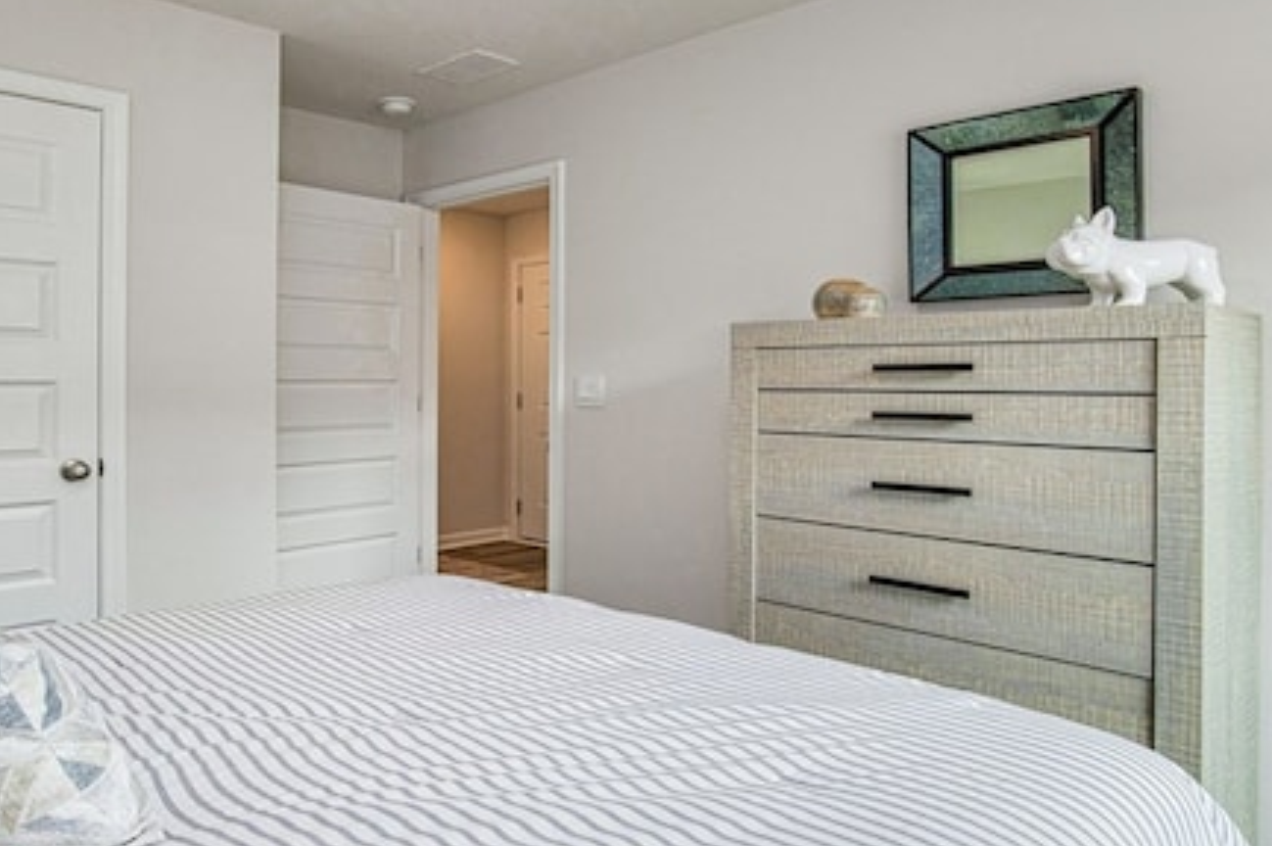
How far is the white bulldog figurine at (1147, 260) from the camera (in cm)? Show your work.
Endpoints: (1045, 258), (1219, 259)
Physical span ~ 38.0 cm
Span in the image = sqrt((1219 - 1045)**2 + (259 - 258)**2) = 174 px
Focal length ~ 1000 px
Distance = focal length * physical span / span in the image = 1000 * 38.0 / 174 = 218.4 cm
